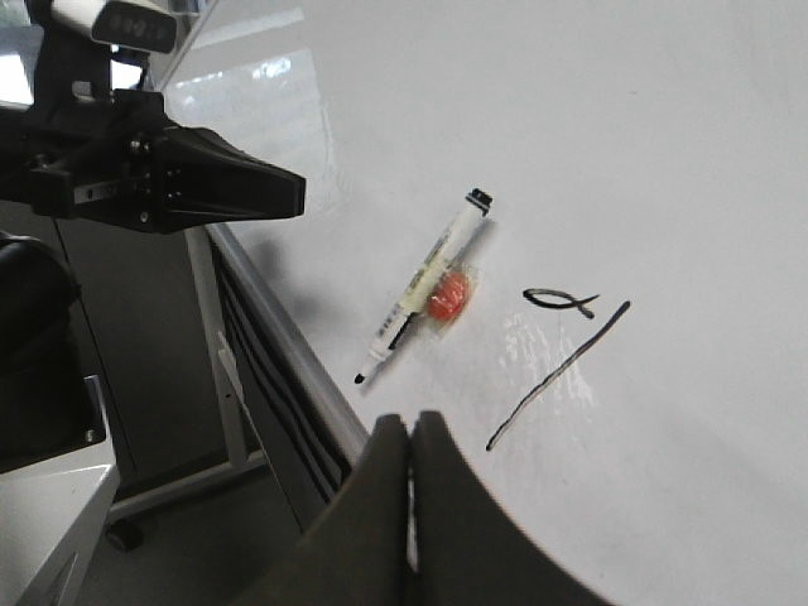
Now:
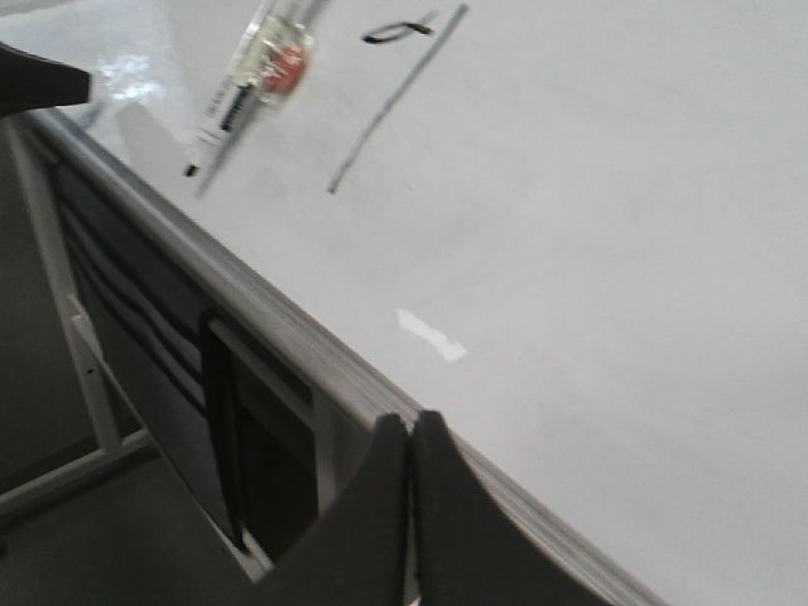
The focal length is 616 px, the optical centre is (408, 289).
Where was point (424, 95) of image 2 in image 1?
[583, 384]
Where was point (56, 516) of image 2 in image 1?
[187, 514]
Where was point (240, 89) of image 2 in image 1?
[406, 317]
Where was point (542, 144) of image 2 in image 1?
[700, 495]
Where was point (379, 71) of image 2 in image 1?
[539, 337]
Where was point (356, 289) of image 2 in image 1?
hidden
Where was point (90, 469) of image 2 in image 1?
[219, 477]
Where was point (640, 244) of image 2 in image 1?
out of view
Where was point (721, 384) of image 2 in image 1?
out of view
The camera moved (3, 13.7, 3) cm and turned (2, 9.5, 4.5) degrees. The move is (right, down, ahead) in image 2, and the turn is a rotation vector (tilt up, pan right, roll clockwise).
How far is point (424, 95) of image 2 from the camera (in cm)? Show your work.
Match in image 1: (583, 384)
Lens distortion: small
Corrected for the turn = (583, 384) rotated by (-2, -9.5, -4.5) degrees = (485, 393)
Shift in y = 393 - 95 = 298 px
Pixels from centre = 393 - 289 = 104 px
Depth = (focal length * move down - pixels from centre * move ahead) / shift = (616 * 13.7 - 104 * 3) / 298 = (8439.2 - 312) / 298 = 8127.2 / 298 = 27.3 cm
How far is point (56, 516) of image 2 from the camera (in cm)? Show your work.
Match in image 1: (187, 514)
Lens distortion: small
Corrected for the turn = (187, 514) rotated by (-2, -9.5, -4.5) degrees = (81, 580)
Shift in y = 580 - 516 = 64 px
Pixels from centre = 580 - 289 = 291 px
Depth = (focal length * move down - pixels from centre * move ahead) / shift = (616 * 13.7 - 291 * 3) / 64 = (8439.2 - 873) / 64 = 7566.2 / 64 = 118.2 cm
